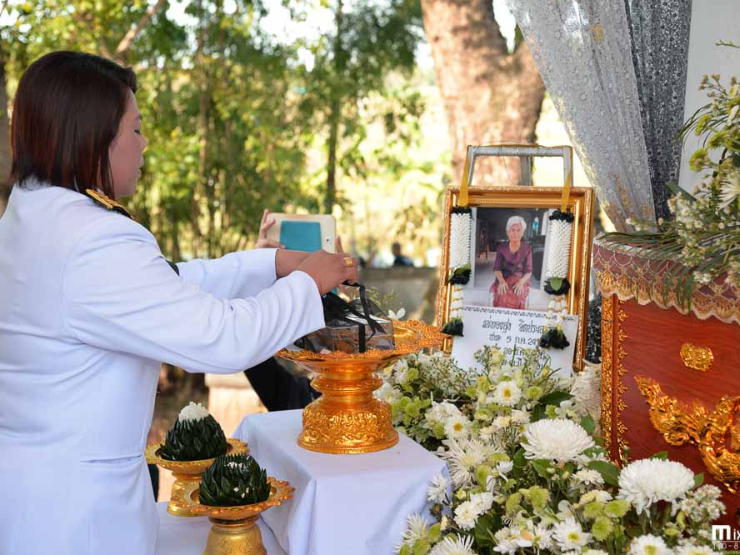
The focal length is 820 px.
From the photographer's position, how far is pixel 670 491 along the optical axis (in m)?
1.33

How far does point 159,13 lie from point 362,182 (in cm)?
257

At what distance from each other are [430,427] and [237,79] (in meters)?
4.58

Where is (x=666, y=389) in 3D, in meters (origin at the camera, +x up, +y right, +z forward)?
(-0.24, 0.64, 1.78)

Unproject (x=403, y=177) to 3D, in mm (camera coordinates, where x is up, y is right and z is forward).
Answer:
(835, 283, 6907)

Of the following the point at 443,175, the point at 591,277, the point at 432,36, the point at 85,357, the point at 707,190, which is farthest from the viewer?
the point at 443,175

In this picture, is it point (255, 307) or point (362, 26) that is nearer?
point (255, 307)

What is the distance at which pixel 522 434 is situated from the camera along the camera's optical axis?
167 centimetres

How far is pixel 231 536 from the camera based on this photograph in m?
1.61

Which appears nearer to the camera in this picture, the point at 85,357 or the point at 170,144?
the point at 85,357

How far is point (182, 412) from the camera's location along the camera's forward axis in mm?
1991

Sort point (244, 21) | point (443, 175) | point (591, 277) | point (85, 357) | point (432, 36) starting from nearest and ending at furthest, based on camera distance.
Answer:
1. point (85, 357)
2. point (591, 277)
3. point (432, 36)
4. point (244, 21)
5. point (443, 175)

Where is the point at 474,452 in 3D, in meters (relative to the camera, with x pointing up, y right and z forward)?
(-0.36, 0.22, 1.71)

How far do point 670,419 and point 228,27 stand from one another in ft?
14.8

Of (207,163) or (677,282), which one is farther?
(207,163)

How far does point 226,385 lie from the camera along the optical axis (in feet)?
19.6

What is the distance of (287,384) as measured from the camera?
3.00 meters

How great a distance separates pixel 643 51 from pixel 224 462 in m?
1.67

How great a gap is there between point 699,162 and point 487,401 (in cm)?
72

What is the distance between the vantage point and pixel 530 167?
9.15ft

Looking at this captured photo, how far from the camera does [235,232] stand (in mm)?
6156

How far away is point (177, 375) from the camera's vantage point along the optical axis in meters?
6.03

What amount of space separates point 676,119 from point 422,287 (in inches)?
166
